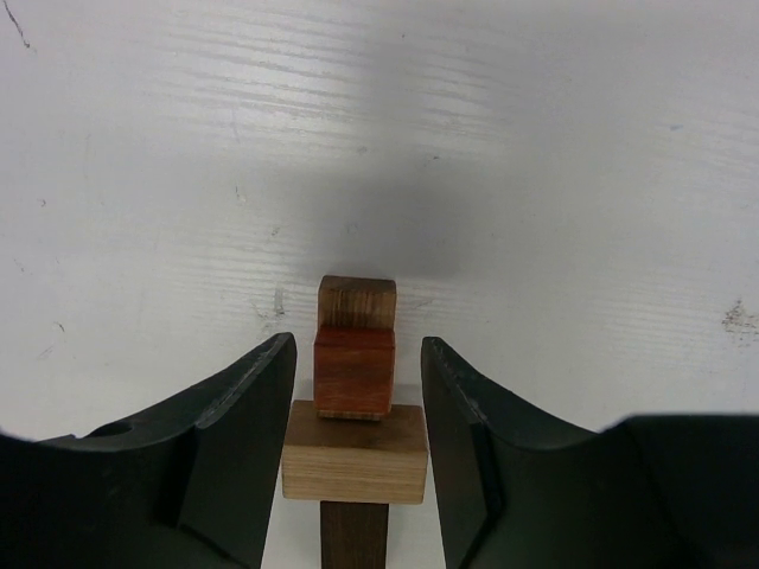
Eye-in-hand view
Question: Scanning the photo from top to bottom, which of the dark brown block at pixel (354, 537) or the reddish-brown block at pixel (354, 371) would you reach first?
Answer: the reddish-brown block

Question: If this photo were flipped upside down, would the reddish-brown block at pixel (354, 371) appear below the dark brown block at pixel (354, 537)?
Answer: yes

